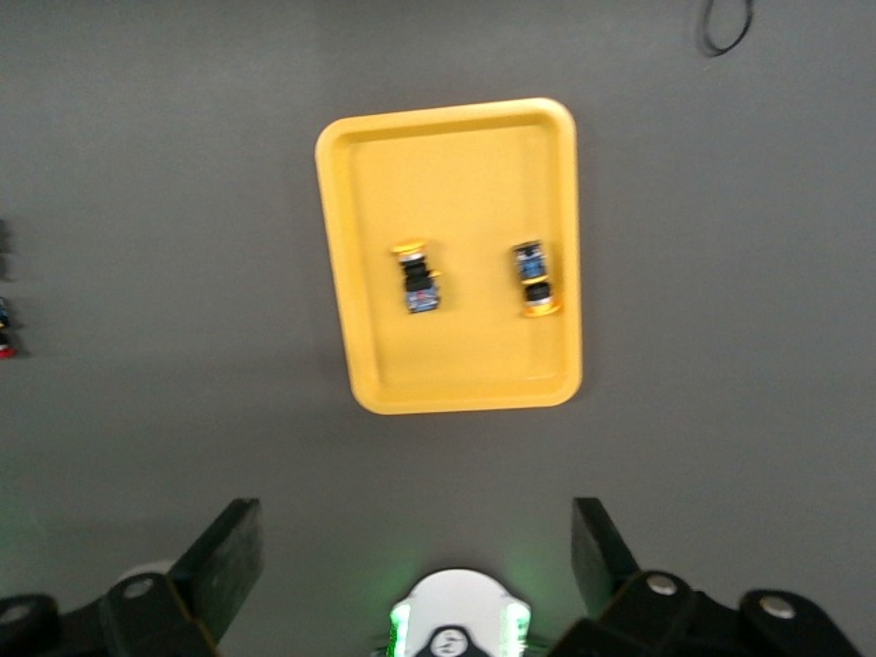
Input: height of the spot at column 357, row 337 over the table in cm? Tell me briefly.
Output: Its height is 2 cm.
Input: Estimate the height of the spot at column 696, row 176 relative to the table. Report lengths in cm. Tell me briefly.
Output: Its height is 0 cm.
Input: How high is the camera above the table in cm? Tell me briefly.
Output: It's 60 cm up.
